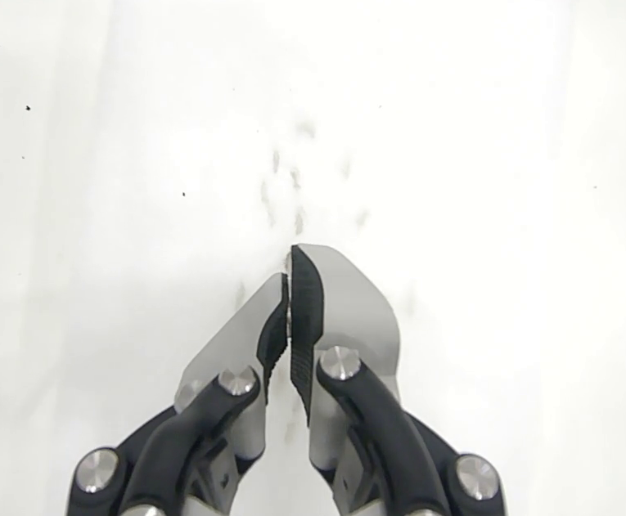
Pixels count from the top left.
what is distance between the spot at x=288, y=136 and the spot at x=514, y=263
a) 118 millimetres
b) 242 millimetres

a

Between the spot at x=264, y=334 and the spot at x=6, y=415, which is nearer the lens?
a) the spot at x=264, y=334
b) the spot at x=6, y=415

a

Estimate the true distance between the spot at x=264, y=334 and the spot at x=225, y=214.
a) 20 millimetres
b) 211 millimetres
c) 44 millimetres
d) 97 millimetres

d

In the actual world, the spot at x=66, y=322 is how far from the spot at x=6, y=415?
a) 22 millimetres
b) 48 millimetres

b

